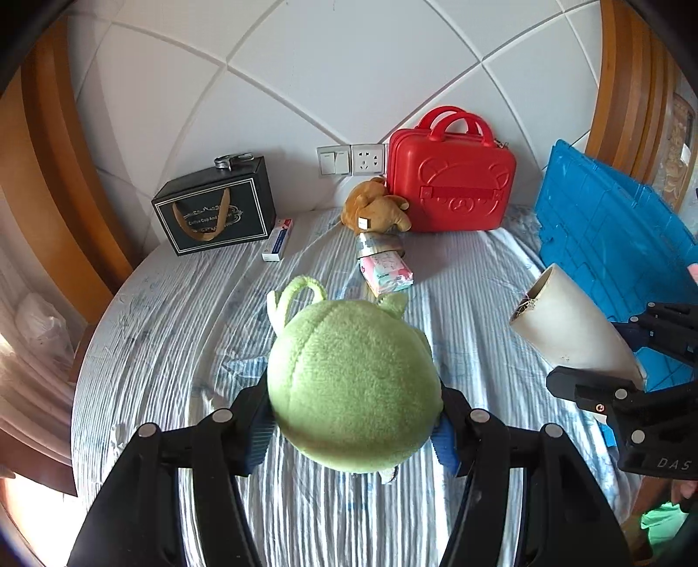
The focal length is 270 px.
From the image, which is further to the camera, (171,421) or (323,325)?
(171,421)

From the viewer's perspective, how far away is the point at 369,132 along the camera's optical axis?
557 mm

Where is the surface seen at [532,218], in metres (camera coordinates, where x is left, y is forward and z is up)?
(-0.582, 0.677, 0.242)

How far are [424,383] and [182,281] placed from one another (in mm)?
625

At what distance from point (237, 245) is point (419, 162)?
0.462 meters

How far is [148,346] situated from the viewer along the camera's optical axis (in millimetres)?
429

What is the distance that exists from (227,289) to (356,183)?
1.358ft

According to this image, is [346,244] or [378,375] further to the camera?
[346,244]

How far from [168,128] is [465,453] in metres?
0.761

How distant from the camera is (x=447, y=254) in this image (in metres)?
0.568

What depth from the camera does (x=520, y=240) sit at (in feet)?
1.895

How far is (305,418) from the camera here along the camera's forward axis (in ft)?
0.260

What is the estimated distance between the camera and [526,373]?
373 millimetres

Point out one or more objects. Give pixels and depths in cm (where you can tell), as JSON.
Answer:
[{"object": "small wrapped packet", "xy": [388, 272], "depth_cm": 47.1}, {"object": "blue crate lid", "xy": [610, 226]}, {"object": "green plush toy", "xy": [350, 384], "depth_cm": 7.9}, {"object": "bed", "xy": [182, 330], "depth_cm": 45.5}, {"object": "black gift box", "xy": [217, 205], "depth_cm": 52.5}, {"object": "slim white box", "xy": [278, 240], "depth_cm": 58.8}]

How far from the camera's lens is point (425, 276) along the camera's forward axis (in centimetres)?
52.5

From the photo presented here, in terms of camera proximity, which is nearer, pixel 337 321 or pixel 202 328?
pixel 337 321

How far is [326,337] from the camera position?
0.086m

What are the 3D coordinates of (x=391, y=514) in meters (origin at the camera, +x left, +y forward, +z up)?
(-0.056, 0.258, -0.284)
